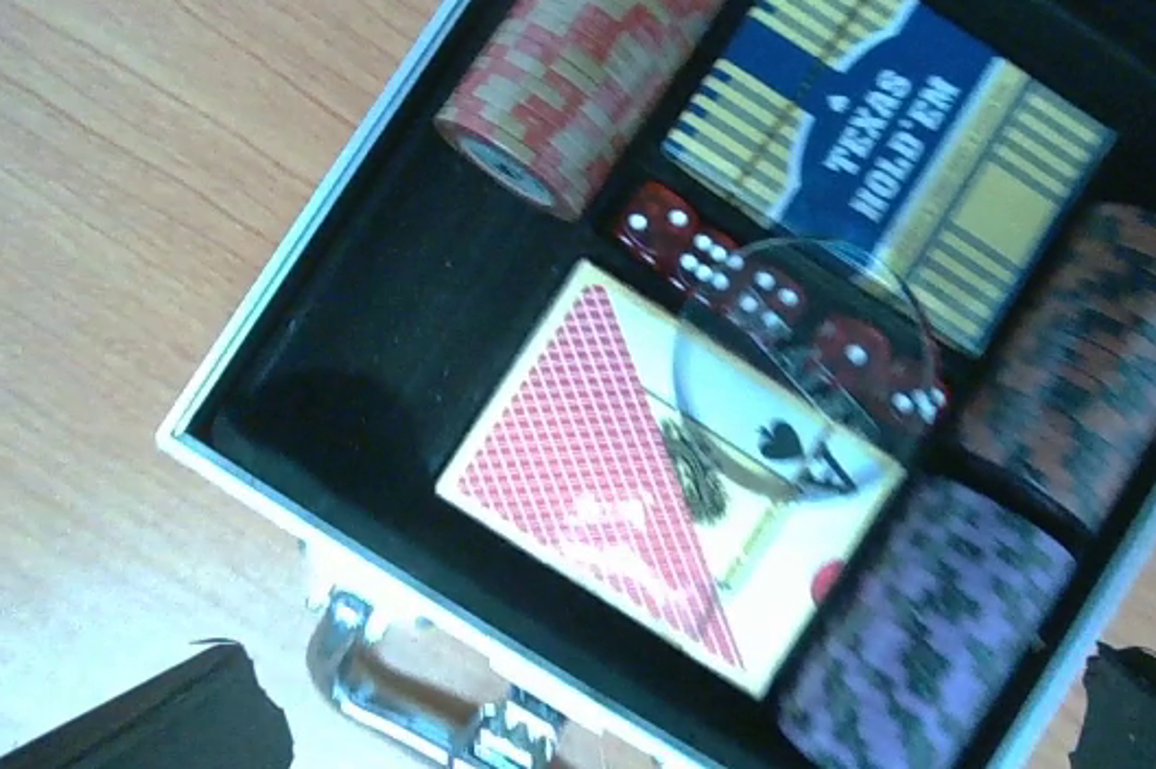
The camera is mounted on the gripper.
How long would the blue-and-yellow card deck @ (851,116) be if I held it up to a ruler? about 9 cm
I'd like to know the width of the blue-and-yellow card deck @ (851,116). about 6 cm
